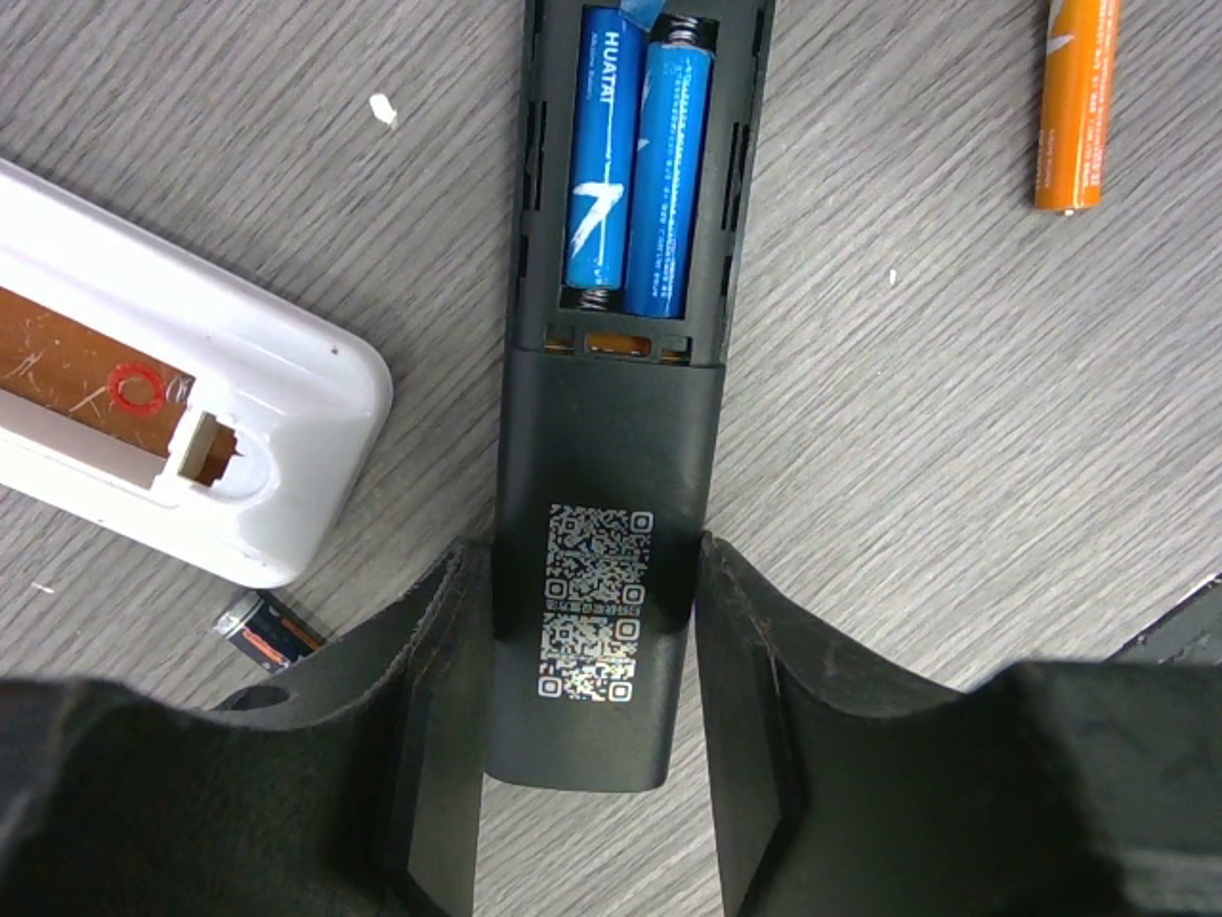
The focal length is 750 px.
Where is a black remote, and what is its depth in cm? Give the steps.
Position in the image: (613, 419)
Edges: (504, 385), (721, 398)
Apparent span = sqrt((721 - 504)^2 + (398 - 385)^2) = 217 px
Physical span: about 3.8 cm
Depth = focal length * physical span / apparent span = 750 * 3.8 / 217 = 13.1 cm
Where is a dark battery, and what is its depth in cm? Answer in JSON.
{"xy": [268, 633], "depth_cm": 14.6}
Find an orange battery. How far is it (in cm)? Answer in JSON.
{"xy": [1081, 106], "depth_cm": 12.8}
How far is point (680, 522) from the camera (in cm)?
13.8
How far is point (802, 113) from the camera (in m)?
0.132
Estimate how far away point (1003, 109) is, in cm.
13.5
